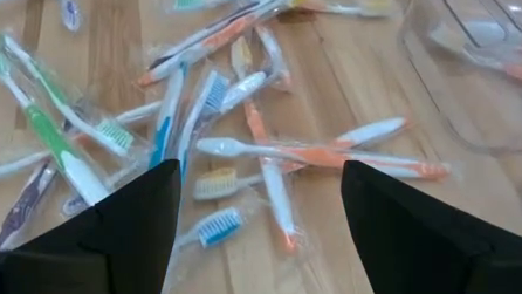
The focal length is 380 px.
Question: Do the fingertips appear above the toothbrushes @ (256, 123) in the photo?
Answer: Nope.

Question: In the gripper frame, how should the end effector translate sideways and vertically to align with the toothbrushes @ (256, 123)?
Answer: 1.3 cm to the right, 5.7 cm down.

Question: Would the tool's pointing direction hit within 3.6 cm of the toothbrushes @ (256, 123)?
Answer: Nope.

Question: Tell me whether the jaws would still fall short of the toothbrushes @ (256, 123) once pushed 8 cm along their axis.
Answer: Yep.

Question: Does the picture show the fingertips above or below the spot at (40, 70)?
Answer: Below.

